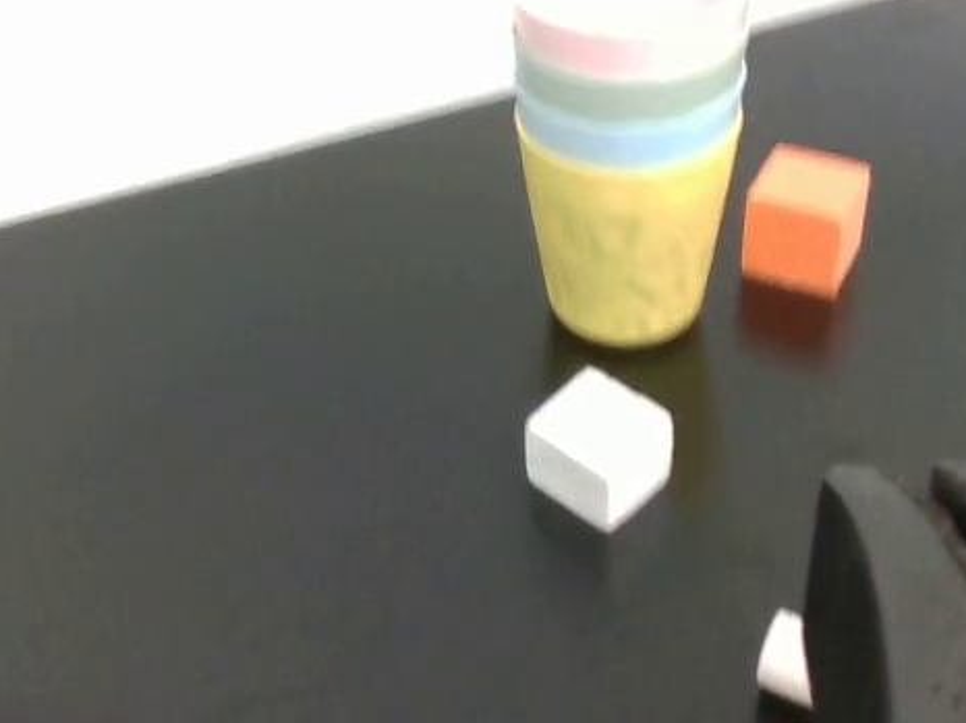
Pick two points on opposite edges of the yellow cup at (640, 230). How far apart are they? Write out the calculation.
Actual size ≈ 6.8 cm
Endpoints: (535, 230), (718, 230)
Apparent size = 718 − 535 = 183 px
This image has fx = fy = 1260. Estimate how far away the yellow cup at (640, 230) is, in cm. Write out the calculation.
Distance from the camera = focal length × actual size ÷ apparent size = 1260 × 6.8 ÷ 183 = 46.8 cm
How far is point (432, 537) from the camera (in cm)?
42.5
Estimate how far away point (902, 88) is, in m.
0.668
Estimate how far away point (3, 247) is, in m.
0.597
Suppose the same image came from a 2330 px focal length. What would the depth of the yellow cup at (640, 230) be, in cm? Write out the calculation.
Distance from the camera = focal length × actual size ÷ apparent size = 2330 × 6.8 ÷ 183 = 86.6 cm
